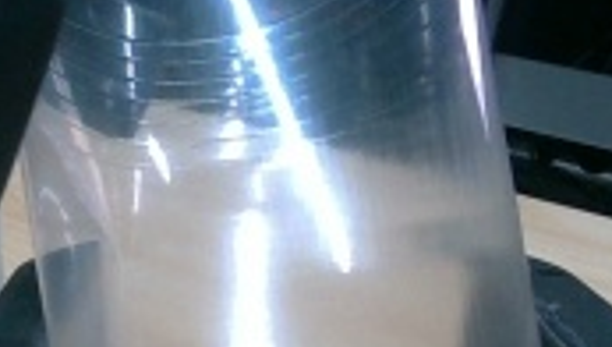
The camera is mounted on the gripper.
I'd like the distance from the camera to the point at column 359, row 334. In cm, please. 6.9 cm.
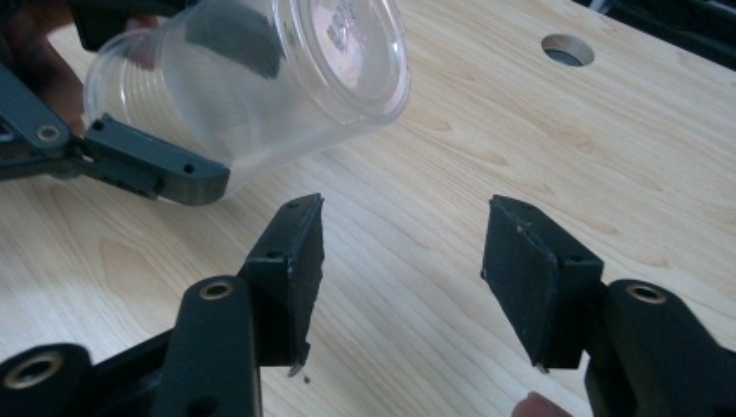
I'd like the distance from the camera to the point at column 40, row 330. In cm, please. 19.3 cm.
